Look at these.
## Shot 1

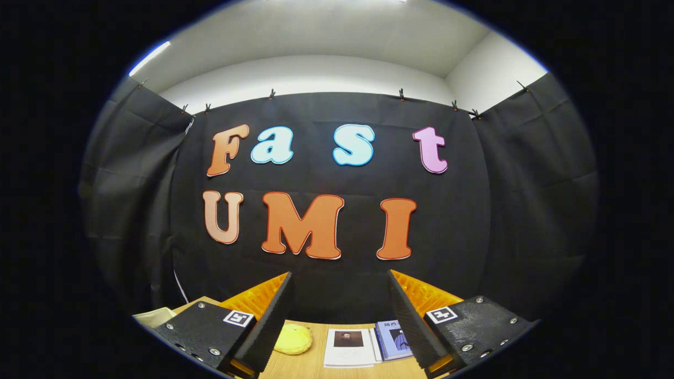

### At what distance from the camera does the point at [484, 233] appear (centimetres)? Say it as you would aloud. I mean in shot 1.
Sixty-nine centimetres.

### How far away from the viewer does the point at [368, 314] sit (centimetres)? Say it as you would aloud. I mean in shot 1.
Sixty-three centimetres.

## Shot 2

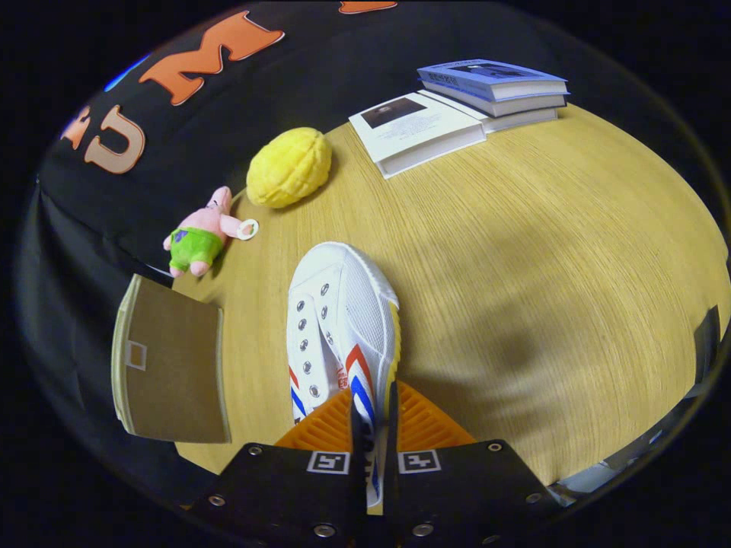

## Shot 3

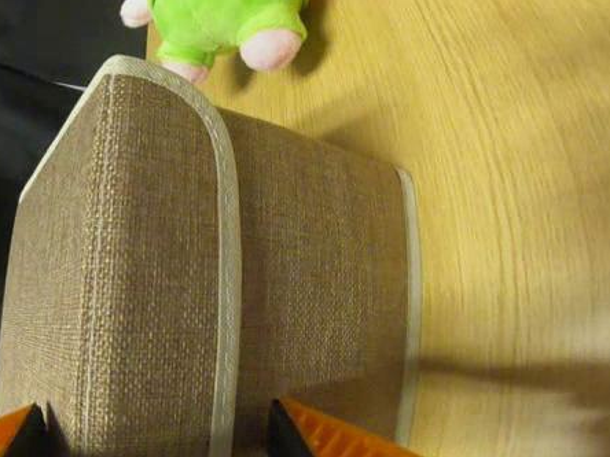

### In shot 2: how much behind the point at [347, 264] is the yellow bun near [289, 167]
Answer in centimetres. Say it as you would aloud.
Sixteen centimetres.

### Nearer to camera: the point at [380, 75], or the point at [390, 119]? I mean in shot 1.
The point at [390, 119].

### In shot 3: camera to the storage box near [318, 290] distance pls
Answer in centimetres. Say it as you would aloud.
Nineteen centimetres.

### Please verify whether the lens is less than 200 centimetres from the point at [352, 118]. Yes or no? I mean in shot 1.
Yes.

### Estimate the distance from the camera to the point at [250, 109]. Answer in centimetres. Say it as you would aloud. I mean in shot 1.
Ninety-four centimetres.

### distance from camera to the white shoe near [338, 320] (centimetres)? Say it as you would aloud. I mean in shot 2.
Fourteen centimetres.

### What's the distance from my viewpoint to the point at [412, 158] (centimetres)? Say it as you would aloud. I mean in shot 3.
Twenty-seven centimetres.

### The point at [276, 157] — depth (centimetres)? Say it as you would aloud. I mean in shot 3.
Nineteen centimetres.

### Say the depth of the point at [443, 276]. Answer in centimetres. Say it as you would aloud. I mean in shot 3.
Twenty-four centimetres.

